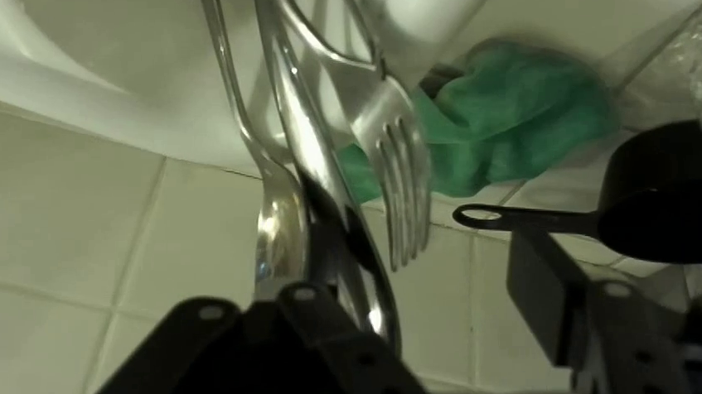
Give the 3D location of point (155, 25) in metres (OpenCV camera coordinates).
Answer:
(-0.061, -0.054, 0.186)

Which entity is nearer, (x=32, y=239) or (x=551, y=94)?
(x=551, y=94)

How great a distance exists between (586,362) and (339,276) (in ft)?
0.212

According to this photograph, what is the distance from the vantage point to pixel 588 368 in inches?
4.43

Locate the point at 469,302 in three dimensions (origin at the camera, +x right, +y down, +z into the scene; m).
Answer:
(0.079, 0.071, 0.415)

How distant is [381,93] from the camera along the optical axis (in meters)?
0.151

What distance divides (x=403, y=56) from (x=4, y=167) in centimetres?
30.7

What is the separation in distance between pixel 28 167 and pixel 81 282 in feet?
0.277

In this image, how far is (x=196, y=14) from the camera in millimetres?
187

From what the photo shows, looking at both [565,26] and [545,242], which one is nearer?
[545,242]

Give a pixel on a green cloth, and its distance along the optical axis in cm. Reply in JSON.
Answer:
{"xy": [521, 122], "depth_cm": 30.4}

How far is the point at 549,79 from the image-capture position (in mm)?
296

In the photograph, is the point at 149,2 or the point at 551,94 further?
the point at 551,94

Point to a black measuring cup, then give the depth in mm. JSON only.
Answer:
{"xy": [662, 205], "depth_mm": 326}

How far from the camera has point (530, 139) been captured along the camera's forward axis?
0.321 m

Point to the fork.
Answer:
(392, 132)

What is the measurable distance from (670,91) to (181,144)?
0.245m

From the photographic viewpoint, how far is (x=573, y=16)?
0.281 m

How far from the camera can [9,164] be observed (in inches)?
14.34

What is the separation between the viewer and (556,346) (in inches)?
5.53
